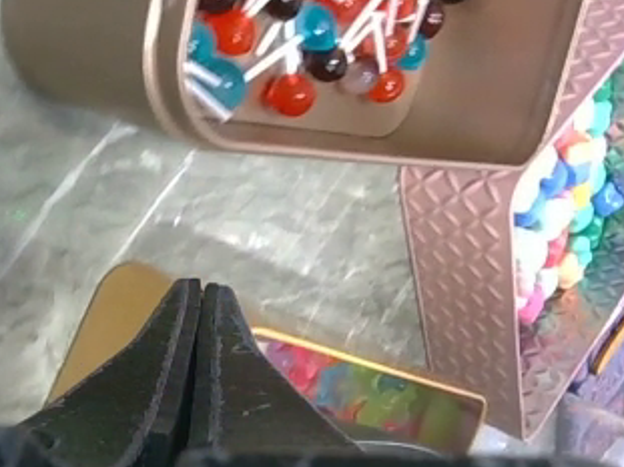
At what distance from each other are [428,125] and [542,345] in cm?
19.8

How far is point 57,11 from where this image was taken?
6.29 inches

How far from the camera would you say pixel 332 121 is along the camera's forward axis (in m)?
0.278

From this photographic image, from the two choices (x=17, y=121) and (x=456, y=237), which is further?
(x=456, y=237)

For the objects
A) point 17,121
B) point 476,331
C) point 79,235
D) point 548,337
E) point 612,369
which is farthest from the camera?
point 612,369

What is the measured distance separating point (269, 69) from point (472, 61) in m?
0.096

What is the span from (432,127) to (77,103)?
6.46 inches

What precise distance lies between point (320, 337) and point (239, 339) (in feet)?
0.699

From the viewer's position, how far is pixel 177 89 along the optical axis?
145mm

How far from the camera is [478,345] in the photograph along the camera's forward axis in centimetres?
37.0

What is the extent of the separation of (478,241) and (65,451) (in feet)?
0.881

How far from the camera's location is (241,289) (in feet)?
0.894

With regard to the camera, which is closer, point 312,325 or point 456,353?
point 312,325

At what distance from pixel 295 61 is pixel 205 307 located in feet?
0.447

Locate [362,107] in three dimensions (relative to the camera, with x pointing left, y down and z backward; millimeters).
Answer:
(-18, -46, -289)

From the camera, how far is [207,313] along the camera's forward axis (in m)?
0.123

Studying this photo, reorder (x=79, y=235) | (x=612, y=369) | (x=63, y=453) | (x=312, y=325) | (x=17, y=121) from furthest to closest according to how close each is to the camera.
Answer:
(x=612, y=369)
(x=312, y=325)
(x=79, y=235)
(x=17, y=121)
(x=63, y=453)

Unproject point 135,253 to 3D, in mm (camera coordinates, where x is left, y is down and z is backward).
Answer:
(52, 6, -229)

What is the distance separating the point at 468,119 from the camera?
300mm

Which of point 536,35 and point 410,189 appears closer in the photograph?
point 536,35

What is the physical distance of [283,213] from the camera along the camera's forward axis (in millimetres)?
277

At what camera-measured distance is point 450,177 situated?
0.315m

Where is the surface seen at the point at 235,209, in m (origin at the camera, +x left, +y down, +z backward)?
(0.025, -0.008, -0.257)
